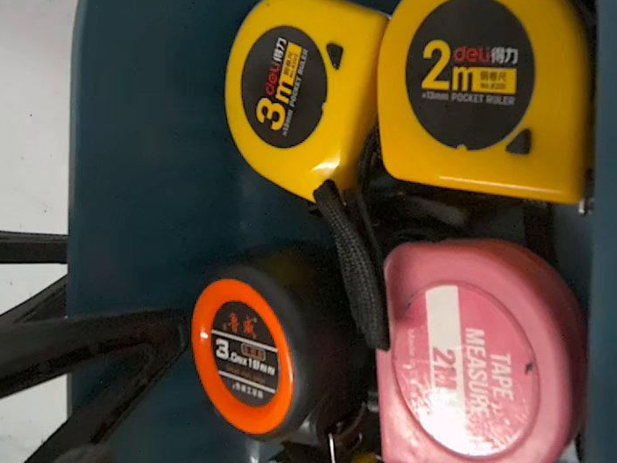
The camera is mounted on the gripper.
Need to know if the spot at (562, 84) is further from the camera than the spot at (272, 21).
No.

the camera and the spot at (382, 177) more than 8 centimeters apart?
Yes.

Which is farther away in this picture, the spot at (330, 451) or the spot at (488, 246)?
The spot at (330, 451).

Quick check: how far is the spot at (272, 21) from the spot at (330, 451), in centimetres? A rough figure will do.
12 centimeters.

